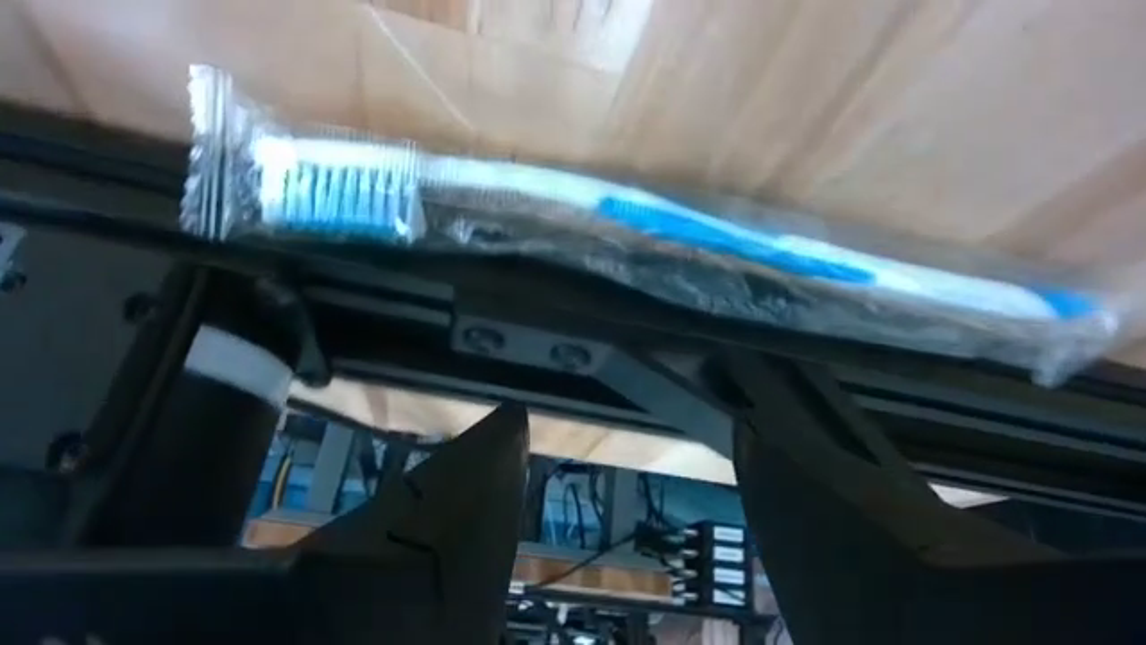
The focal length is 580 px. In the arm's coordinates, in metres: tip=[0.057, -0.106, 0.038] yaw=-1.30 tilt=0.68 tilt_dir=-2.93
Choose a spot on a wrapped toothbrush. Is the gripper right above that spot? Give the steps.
Wrapped toothbrush: at (627, 226)
Where the gripper would land: (632, 305)
Error right in the picture ≈ -0.002 m
Error up in the picture ≈ 0.015 m
Picture right, in the arm's axes = (cos(yaw), sin(yaw)) = (cos(-1.30), sin(-1.30)) = (0.267, -0.964)
Picture up, in the arm's axes = (-sin(yaw), cos(yaw)) = (0.964, 0.267)
Move = error right · picture right + error up · picture up = -0.002 · (0.267, -0.964) + 0.015 · (0.964, 0.267) = (0.014, 0.006) m
Target = tip + move = (0.057, -0.106) + (0.014, 0.006) = (0.071, -0.100) m
Length of the move = √(0.014² + 0.006²) = 0.015 m
Lined up (within 0.02 m)? 0.015 < 0.02, so yes
